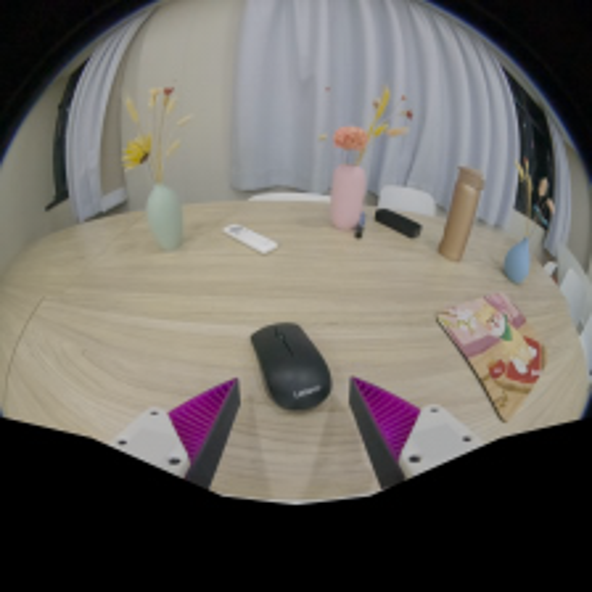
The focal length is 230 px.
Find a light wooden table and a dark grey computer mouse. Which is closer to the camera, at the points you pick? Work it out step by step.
Light wooden table: pixel (159, 331), depth ≈ 25.4 cm
Dark grey computer mouse: pixel (289, 363), depth ≈ 20.0 cm
Comparison: 20.0 < 25.4
Closer: dark grey computer mouse
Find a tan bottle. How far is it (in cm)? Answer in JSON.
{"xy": [461, 218], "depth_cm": 36.7}
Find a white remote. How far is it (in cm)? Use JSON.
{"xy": [249, 239], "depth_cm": 43.2}
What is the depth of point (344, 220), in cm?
48.0
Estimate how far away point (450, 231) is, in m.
0.402
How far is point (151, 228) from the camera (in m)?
0.365
